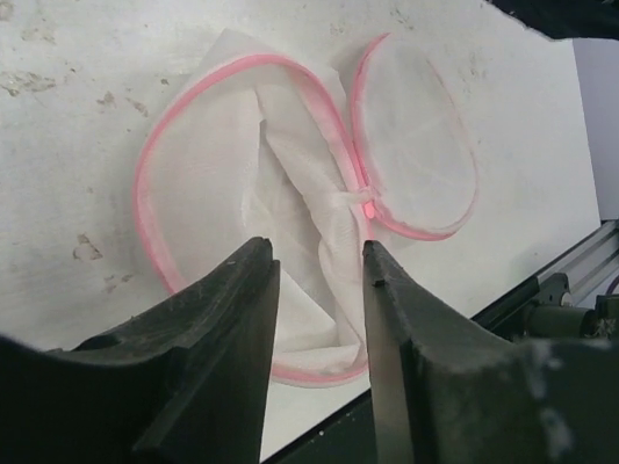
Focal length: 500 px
> Is the horizontal gap from the lid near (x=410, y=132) to the left edge bigger than half the image width?
yes
> If someone blew on the lid from the side facing the middle of the photo, which way would it drift in the image, left or right?
right
